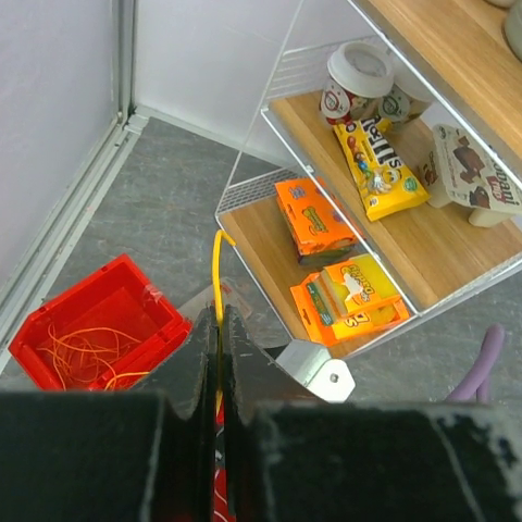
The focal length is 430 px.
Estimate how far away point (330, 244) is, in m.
0.599
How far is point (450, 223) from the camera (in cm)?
46.8
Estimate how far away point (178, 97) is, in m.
0.765
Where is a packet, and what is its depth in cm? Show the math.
Pixel: (389, 189)
Opposite edges: (365, 119), (399, 210)
Size in pixels = √((399 - 365)² + (210 - 119)²) = 97 px
Actual size ≈ 10.6 cm
Distance from the camera = focal length · actual size / size in pixels = 430 · 10.6 / 97 = 47.0 cm
